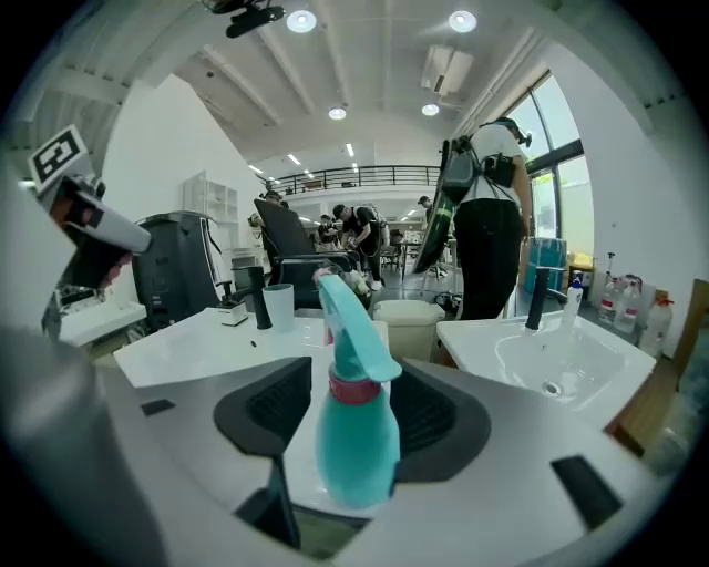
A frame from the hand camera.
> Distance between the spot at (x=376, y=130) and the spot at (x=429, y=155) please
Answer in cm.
199.7 cm.
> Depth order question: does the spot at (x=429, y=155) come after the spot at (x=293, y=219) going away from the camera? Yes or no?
Yes.
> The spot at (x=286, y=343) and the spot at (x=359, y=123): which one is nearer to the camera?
The spot at (x=286, y=343).
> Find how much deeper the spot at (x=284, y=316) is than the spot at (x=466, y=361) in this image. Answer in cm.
12.5 cm.
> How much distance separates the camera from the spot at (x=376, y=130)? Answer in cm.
447.0 cm.
